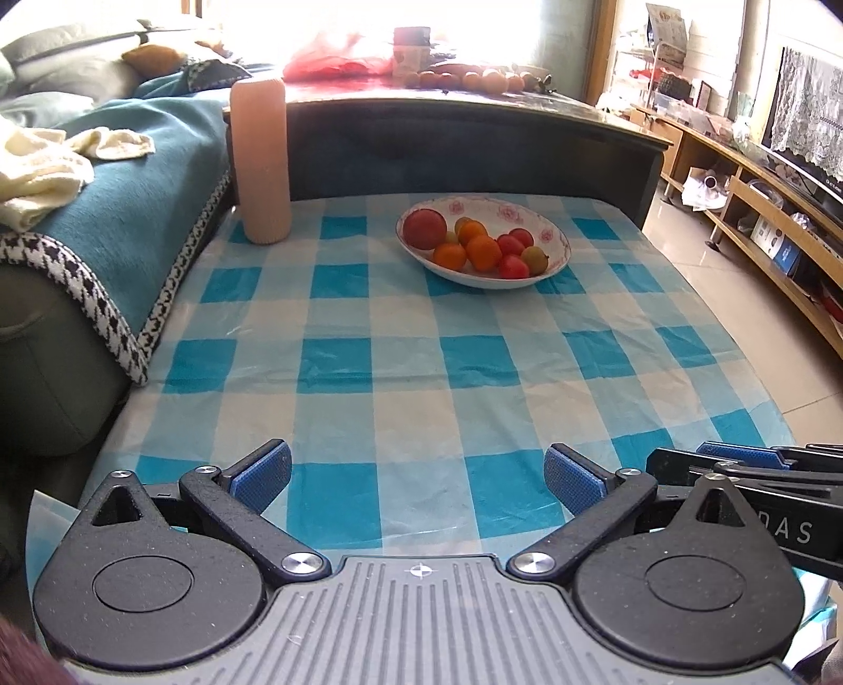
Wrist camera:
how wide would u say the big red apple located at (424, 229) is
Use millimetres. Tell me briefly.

Approximately 43 mm.

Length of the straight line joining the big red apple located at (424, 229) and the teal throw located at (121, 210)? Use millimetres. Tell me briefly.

It comes to 271 mm.

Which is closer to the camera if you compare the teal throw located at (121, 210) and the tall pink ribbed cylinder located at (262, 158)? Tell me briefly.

It's the teal throw.

